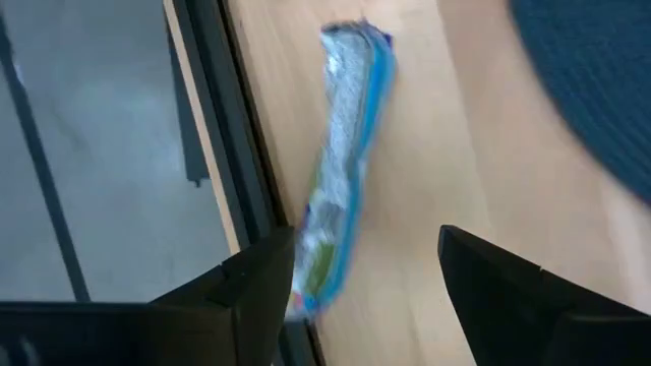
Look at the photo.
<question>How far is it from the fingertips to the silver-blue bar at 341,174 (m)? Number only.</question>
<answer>0.040</answer>
